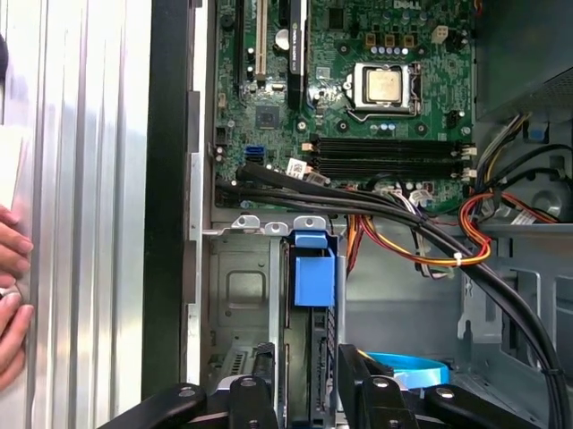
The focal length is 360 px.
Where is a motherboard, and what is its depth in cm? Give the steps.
Location: (343, 93)
Edges: (217, 98), (472, 106)
Size in the image = sqrt((472 - 217)^2 + (106 - 98)^2) = 255 px
Physical size: about 24.3 cm
Depth = focal length * physical size / size in the image = 360 * 24.3 / 255 = 34.3 cm
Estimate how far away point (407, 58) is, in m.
0.335
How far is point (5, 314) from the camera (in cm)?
31.8
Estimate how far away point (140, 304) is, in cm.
34.1
